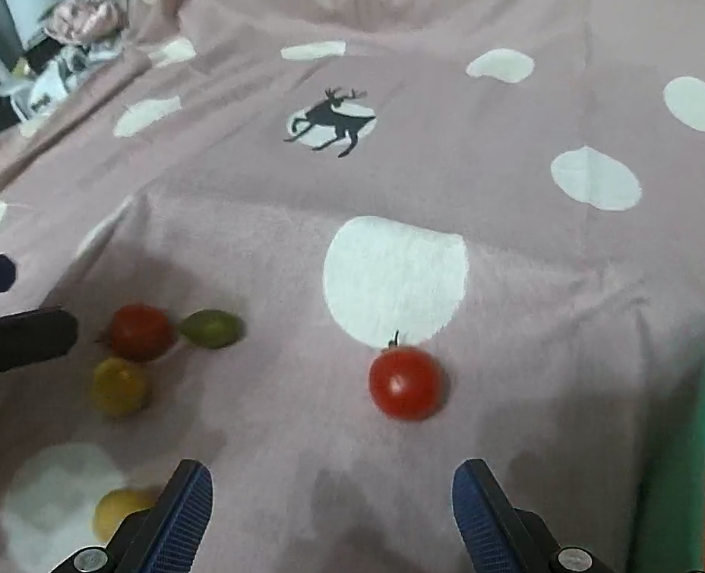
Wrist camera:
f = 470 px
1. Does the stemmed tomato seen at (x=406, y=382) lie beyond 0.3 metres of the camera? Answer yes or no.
No.
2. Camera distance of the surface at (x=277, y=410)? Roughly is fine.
Roughly 0.20 metres.
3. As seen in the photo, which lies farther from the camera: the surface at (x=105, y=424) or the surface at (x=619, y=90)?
The surface at (x=619, y=90).
